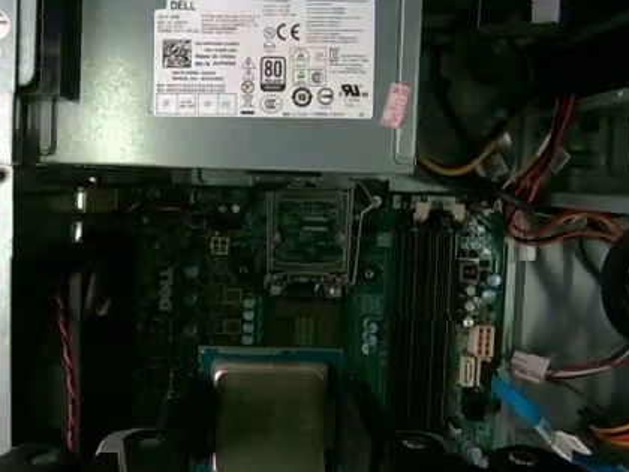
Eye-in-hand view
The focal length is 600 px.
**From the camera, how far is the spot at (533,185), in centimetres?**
About 32.4 cm.

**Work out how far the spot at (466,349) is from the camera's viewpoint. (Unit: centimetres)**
About 37.0 cm.

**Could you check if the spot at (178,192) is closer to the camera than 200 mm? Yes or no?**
No.

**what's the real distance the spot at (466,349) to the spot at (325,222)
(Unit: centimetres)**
About 11.4 cm.

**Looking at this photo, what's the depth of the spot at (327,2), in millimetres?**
About 207 mm.

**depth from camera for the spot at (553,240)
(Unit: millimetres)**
About 355 mm.

